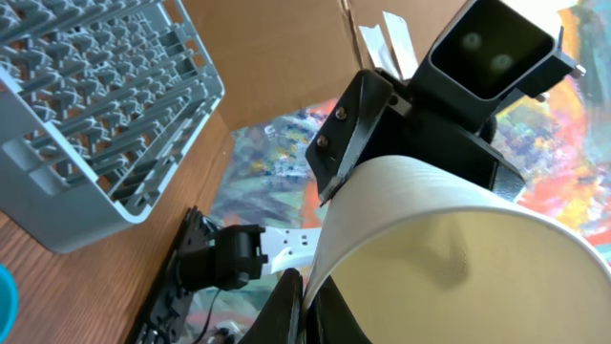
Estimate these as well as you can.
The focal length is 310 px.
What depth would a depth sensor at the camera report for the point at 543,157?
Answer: Roughly 100.7cm
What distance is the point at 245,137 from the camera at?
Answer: Roughly 96.7cm
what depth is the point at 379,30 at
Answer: Roughly 81.0cm
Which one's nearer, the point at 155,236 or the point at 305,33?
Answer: The point at 155,236
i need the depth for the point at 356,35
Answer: Roughly 81.3cm
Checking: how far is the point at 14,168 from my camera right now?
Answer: Roughly 28.8cm
